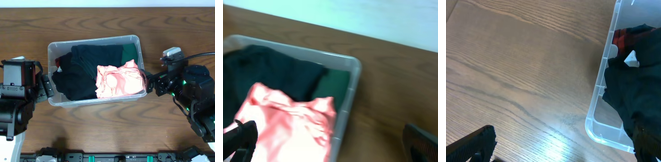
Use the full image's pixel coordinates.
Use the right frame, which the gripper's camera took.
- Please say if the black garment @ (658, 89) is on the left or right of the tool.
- right
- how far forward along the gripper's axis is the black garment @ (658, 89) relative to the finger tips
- around 12.7 centimeters
